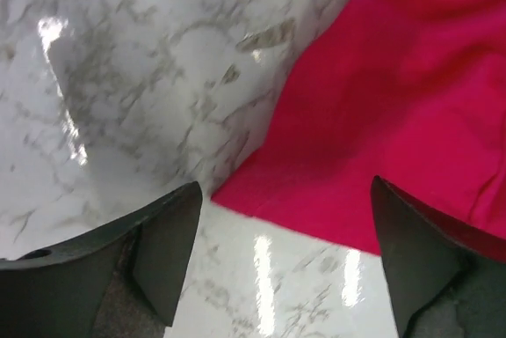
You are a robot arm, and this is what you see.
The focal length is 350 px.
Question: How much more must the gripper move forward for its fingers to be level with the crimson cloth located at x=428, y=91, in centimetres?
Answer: around 4.4 centimetres

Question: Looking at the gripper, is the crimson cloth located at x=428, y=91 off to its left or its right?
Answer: right

